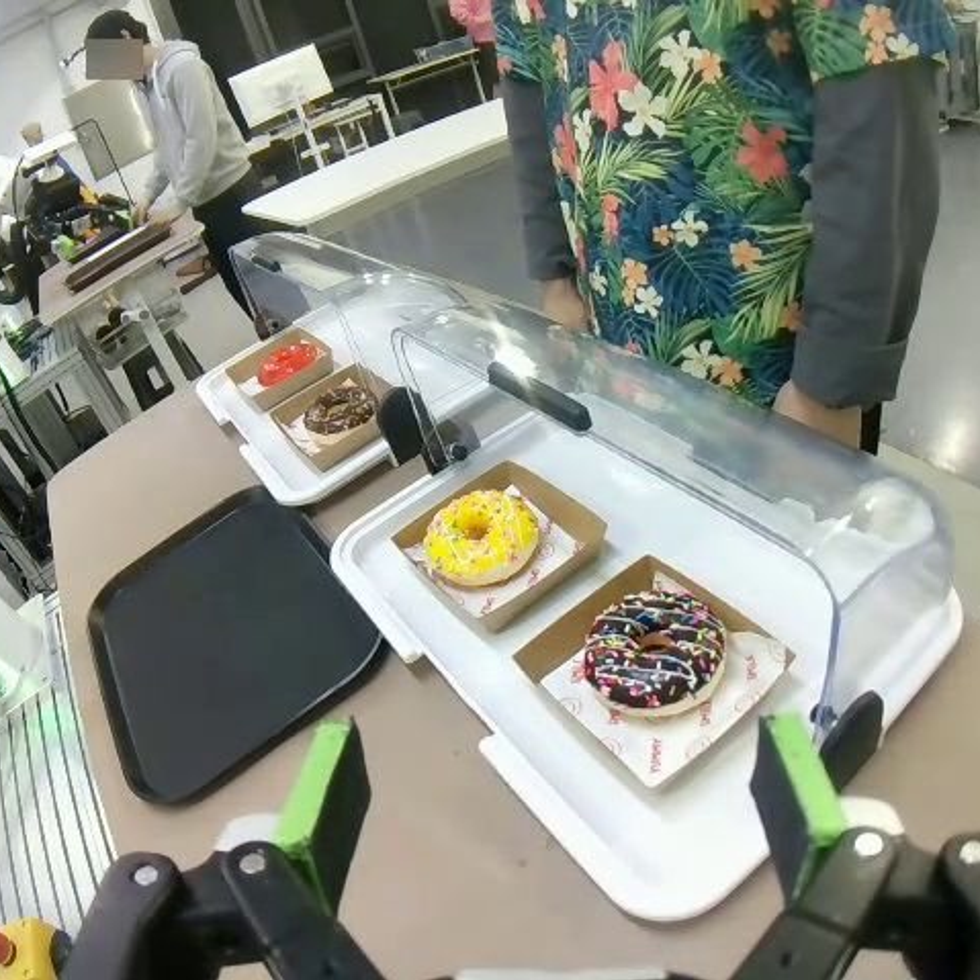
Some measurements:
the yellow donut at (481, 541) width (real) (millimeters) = 93
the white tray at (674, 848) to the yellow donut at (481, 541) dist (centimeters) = 29.2
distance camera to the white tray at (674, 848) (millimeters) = 398
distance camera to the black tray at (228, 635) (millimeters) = 640
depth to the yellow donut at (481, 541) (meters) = 0.598
